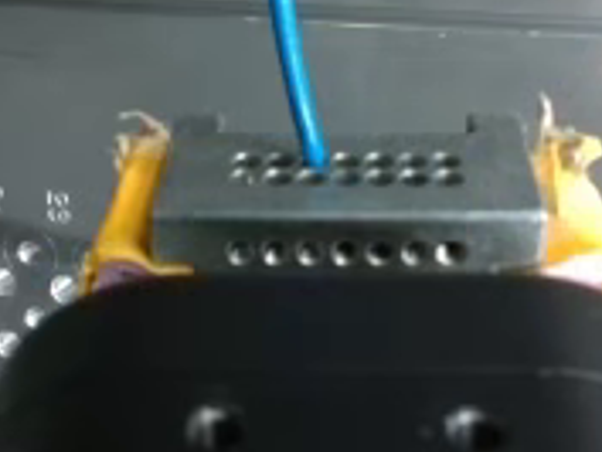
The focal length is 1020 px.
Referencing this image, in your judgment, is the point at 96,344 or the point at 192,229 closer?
the point at 96,344

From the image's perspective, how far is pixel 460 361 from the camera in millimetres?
78

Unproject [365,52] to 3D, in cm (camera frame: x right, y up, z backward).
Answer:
(1.5, 4.0, -23.5)

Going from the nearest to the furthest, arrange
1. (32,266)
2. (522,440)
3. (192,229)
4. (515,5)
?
(522,440), (192,229), (515,5), (32,266)

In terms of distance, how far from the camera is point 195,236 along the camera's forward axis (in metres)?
0.113

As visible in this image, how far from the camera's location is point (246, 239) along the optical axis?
4.45 inches

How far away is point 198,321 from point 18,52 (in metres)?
0.199

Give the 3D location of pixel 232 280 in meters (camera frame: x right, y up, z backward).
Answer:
(-0.006, -0.005, -0.087)

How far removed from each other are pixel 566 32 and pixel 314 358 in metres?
0.161

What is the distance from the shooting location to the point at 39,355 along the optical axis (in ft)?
0.270

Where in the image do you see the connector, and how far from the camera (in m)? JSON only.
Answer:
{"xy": [358, 253], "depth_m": 0.113}

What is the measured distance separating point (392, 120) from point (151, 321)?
0.163m

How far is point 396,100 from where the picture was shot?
0.779 ft

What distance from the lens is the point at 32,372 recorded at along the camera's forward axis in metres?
0.081

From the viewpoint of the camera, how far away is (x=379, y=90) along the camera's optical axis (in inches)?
9.35

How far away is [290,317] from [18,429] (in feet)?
0.075

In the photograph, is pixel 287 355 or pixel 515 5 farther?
pixel 515 5

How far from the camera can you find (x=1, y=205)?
282 millimetres
